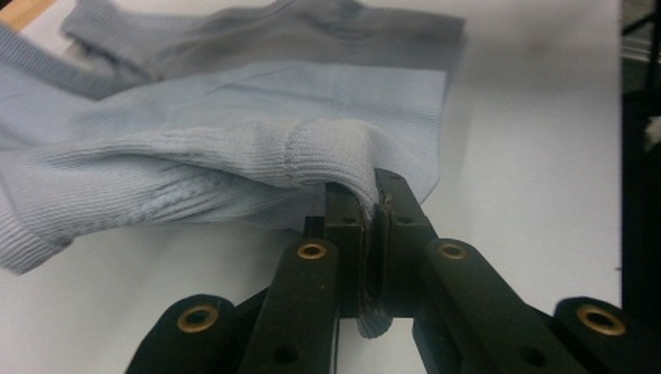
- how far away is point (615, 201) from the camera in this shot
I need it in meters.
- 0.187 meters.
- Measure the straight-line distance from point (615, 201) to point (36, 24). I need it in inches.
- 19.5 inches.
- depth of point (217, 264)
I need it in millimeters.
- 194 millimeters.
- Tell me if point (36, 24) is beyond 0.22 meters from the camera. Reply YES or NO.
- YES.
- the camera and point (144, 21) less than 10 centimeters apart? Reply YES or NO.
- NO.
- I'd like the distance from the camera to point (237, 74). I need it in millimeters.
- 232 millimeters.
